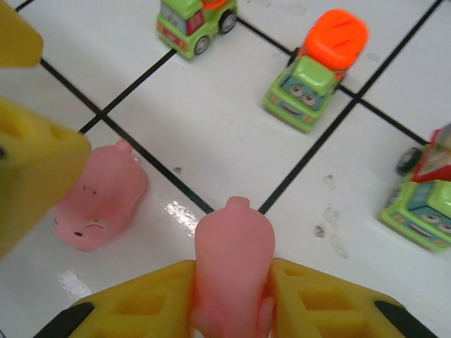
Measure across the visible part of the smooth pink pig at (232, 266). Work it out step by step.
Actual size: about 2.2 cm
Opposite edges: (196, 266), (270, 267)
Size in the image = sqrt((270 - 196)^2 + (267 - 266)^2) = 74 px
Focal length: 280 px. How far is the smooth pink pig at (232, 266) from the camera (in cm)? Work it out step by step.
Distance from the camera = focal length * actual size / size in the image = 280 * 2.2 / 74 = 8.3 cm
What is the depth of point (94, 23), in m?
0.173
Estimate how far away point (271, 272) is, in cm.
8.0
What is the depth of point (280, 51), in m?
0.164
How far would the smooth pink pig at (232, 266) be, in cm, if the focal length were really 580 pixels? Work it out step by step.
Distance from the camera = focal length * actual size / size in the image = 580 * 2.2 / 74 = 17.2 cm
